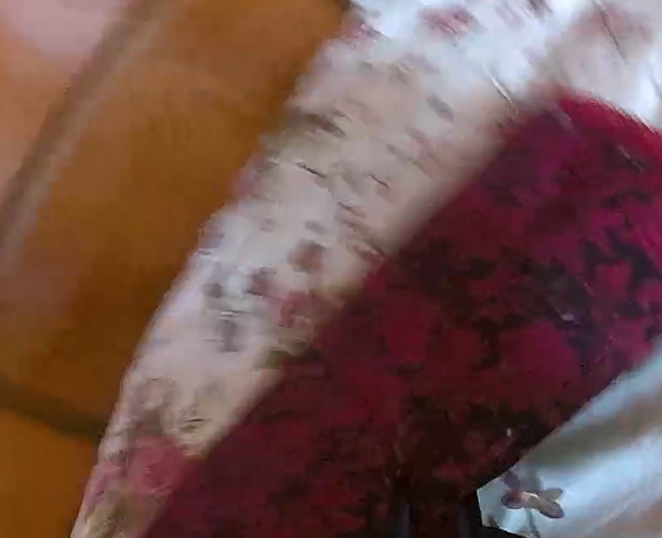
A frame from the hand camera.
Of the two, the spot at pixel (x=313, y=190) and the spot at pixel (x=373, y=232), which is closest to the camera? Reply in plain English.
The spot at pixel (x=373, y=232) is closer to the camera.
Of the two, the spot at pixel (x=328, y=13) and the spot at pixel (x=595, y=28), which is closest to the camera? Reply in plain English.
The spot at pixel (x=595, y=28) is closer to the camera.
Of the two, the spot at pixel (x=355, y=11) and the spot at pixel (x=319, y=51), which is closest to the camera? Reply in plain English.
The spot at pixel (x=355, y=11) is closer to the camera.
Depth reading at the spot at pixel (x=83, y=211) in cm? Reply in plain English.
About 34.3 cm from the camera.
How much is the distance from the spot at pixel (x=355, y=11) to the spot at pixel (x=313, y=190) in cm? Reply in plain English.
Estimated: 16.3 cm.
